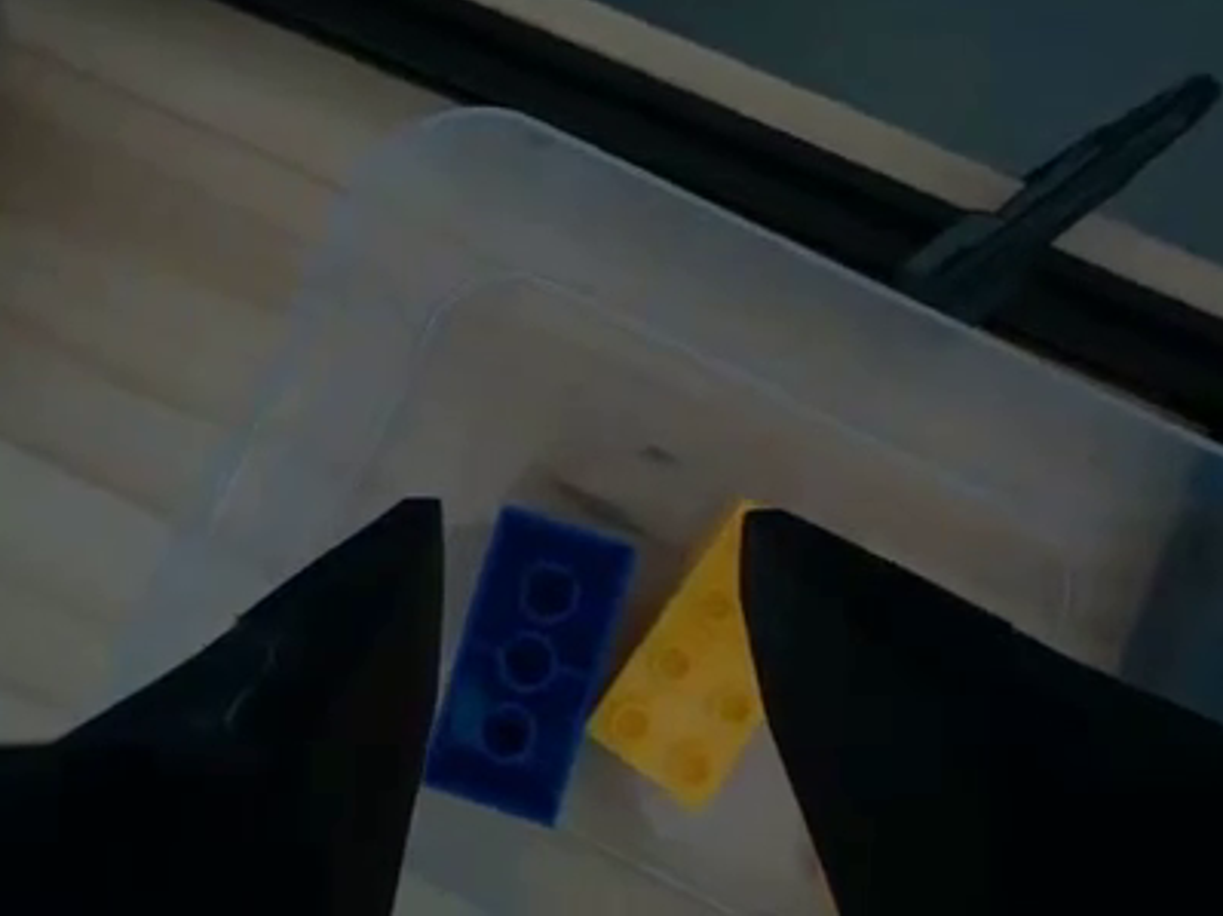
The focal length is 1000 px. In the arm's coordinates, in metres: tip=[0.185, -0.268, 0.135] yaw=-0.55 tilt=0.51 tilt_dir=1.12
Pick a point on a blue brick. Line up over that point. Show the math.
Blue brick: pixel (550, 589)
Spot straight below the gripper: (583, 530)
Offset right in the picture ≈ -0.008 m
Offset up in the picture ≈ -0.013 m
Picture right, in the arm's axes = (cos(yaw), sin(yaw)) = (cos(-0.55), sin(-0.55)) = (0.853, -0.523)
Picture up, in the arm's axes = (-sin(yaw), cos(yaw)) = (0.523, 0.853)
Move = offset right × picture right + offset up × picture up = -0.008 × (0.853, -0.523) + (-0.013) × (0.523, 0.853) = (-0.014, -0.007) m
New position = tip + move = (0.185, -0.268) + (-0.014, -0.007) = (0.171, -0.275) m
Distance to move = √((-0.014)² + (-0.007)²) = 0.016 m
Lined up to begin with (within 0.02 m)? 0.016 < 0.02, so yes
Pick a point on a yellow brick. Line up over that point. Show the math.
Yellow brick: pixel (678, 715)
Spot straight below the gripper: (583, 530)
Offset right in the picture ≈ 0.021 m
Offset up in the picture ≈ -0.041 m
Picture right, in the arm's axes = (cos(yaw), sin(yaw)) = (cos(-0.55), sin(-0.55)) = (0.853, -0.523)
Picture up, in the arm's axes = (-sin(yaw), cos(yaw)) = (0.523, 0.853)
Move = offset right × picture right + offset up × picture up = 0.021 × (0.853, -0.523) + (-0.041) × (0.523, 0.853) = (-0.004, -0.046) m
New position = tip + move = (0.185, -0.268) + (-0.004, -0.046) = (0.181, -0.314) m
Distance to move = √((-0.004)² + (-0.046)²) = 0.046 m
Lined up to begin with (within 0.02 m)? 0.046 ≥ 0.02, so no
